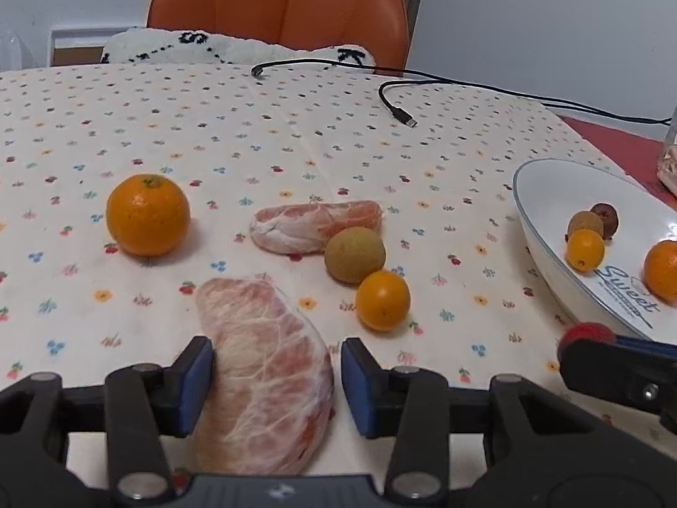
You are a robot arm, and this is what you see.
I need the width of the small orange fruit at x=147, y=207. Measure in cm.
3.8 centimeters
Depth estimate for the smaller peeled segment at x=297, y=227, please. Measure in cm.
21.7 centimeters
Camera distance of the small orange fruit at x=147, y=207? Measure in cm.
19.5 centimeters
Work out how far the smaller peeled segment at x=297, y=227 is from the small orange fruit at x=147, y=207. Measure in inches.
2.7 inches
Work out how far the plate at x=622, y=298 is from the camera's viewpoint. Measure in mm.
223 millimeters
